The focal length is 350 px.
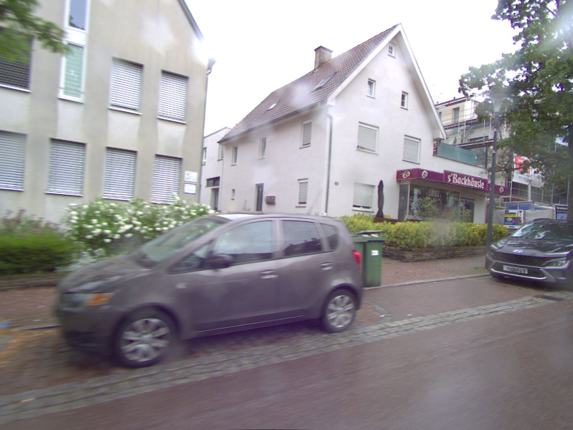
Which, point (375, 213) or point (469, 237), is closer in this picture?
point (469, 237)

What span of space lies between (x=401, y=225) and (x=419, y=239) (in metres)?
1.03

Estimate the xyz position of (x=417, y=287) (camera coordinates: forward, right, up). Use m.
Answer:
(7.55, 2.75, -1.48)

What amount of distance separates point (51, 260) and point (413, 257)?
10263 mm

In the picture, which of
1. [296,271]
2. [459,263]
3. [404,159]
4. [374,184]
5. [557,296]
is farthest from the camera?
[404,159]

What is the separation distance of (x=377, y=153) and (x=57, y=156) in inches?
520

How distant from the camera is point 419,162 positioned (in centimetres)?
1891

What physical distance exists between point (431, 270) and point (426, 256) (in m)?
2.80

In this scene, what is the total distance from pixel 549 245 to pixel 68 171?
42.2ft

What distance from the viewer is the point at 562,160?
14.6m

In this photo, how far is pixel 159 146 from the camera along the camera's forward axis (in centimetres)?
1176

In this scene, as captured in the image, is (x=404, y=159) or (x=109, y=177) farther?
(x=404, y=159)

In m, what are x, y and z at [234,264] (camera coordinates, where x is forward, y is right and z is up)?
(3.95, -0.59, -0.54)

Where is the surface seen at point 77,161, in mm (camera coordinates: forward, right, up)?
(10665, -6454, 1593)

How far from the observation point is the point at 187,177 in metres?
12.3

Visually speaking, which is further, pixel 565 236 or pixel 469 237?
pixel 469 237

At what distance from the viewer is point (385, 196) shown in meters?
17.6

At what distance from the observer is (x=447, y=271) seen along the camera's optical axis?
963 cm

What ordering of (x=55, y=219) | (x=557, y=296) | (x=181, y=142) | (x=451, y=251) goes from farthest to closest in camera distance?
(x=451, y=251)
(x=181, y=142)
(x=55, y=219)
(x=557, y=296)

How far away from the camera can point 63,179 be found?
10.5 meters

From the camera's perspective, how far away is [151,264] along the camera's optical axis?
11.6ft

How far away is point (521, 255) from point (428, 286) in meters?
2.68

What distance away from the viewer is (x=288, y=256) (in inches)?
170
